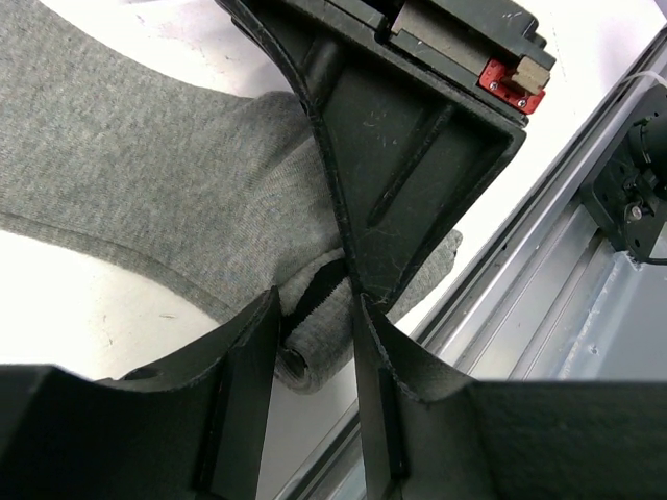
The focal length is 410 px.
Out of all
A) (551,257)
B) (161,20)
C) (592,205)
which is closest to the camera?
(161,20)

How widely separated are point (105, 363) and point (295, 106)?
13.4 cm

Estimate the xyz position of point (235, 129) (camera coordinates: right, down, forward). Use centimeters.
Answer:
(-4.3, -5.4, 18.0)

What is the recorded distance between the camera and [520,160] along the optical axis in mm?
267

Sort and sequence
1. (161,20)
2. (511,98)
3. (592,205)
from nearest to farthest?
(511,98) → (161,20) → (592,205)

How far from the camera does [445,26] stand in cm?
11.1

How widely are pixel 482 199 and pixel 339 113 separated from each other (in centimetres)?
14.2

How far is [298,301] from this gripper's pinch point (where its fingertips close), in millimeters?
9

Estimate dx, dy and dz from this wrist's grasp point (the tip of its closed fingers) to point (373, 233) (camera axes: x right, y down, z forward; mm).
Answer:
(20, -24, -8)

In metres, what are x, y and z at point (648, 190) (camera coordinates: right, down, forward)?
(0.239, -0.047, 0.305)

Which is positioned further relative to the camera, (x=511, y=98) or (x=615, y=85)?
(x=615, y=85)

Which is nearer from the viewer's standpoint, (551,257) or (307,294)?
(307,294)

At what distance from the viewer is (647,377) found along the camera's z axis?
0.842ft

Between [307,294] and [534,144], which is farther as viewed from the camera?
[534,144]

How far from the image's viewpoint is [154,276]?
0.493 feet

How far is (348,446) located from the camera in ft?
0.541

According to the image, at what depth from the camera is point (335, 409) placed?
167mm

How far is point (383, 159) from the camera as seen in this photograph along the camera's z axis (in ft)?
0.437

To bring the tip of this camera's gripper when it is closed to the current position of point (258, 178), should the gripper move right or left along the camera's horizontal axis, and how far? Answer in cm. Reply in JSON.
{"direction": "left", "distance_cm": 2.5}

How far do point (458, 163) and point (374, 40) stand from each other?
0.154 feet

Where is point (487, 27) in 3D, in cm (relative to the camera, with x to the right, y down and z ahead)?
(4.1, -5.9, 10.7)

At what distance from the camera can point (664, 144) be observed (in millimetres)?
292

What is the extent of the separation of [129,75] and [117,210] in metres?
0.059

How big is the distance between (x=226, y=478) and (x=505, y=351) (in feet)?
0.566

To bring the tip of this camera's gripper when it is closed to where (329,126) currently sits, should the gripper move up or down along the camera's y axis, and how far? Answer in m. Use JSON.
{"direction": "up", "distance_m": 0.058}

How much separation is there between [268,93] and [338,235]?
0.258 feet

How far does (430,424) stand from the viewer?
46 millimetres
